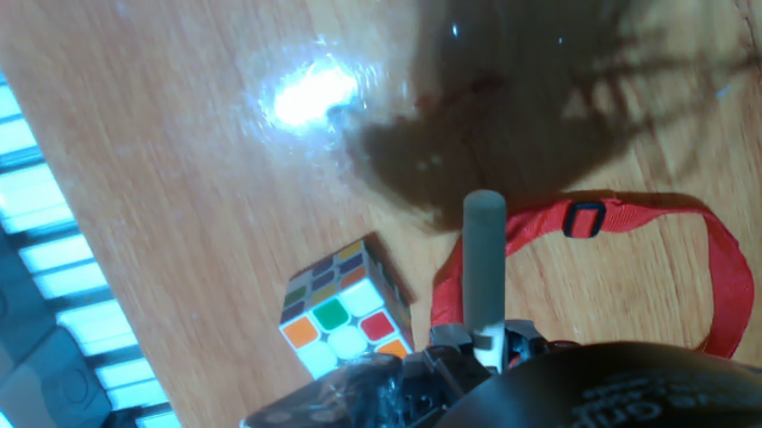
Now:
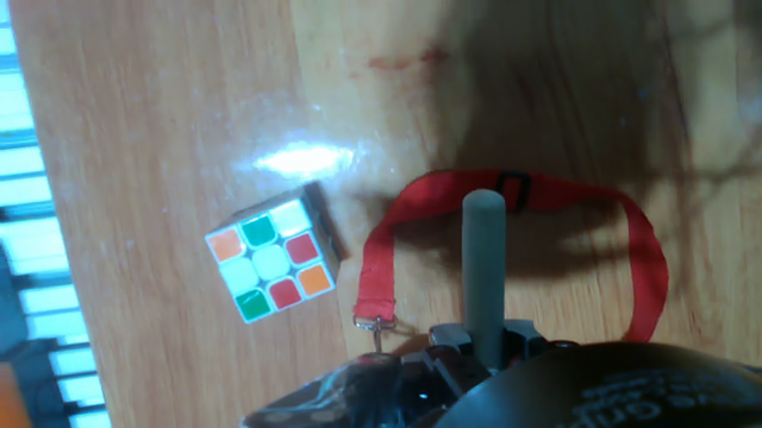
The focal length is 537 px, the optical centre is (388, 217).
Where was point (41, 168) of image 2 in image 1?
[90, 256]
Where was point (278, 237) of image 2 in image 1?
[351, 318]
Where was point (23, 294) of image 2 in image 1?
[98, 372]
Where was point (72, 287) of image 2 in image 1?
[144, 361]
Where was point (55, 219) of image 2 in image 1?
[115, 301]
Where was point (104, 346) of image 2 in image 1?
[186, 409]
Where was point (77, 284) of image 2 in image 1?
[150, 359]
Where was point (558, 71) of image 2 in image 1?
[629, 82]
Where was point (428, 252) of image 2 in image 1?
hidden
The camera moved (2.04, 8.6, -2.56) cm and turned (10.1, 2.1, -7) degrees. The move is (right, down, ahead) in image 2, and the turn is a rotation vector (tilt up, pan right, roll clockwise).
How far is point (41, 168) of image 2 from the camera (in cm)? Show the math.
Match in image 1: (90, 256)
Lens distortion: small
Corrected for the turn = (90, 256) rotated by (-10.1, -2.1, 7) degrees = (48, 315)
Parallax in y = 315 - 168 = 147 px
Pixels from centre = 315 - 217 = 98 px
Depth = (focal length × move down - pixels from centre × move ahead) / parallax = (537 × 8.6 - 98 × (-2.56)) / 147 = (4618.2 - (-250.88)) / 147 = 4869.08 / 147 = 33.1 cm
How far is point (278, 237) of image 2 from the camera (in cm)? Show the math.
Match in image 1: (351, 318)
Lens distortion: small
Corrected for the turn = (351, 318) rotated by (-10.1, -2.1, 7) degrees = (310, 414)
Parallax in y = 414 - 237 = 177 px
Pixels from centre = 414 - 217 = 197 px
Depth = (focal length × move down - pixels from centre × move ahead) / parallax = (537 × 8.6 - 197 × (-2.56)) / 177 = (4618.2 - (-504.32)) / 177 = 5122.52 / 177 = 28.9 cm
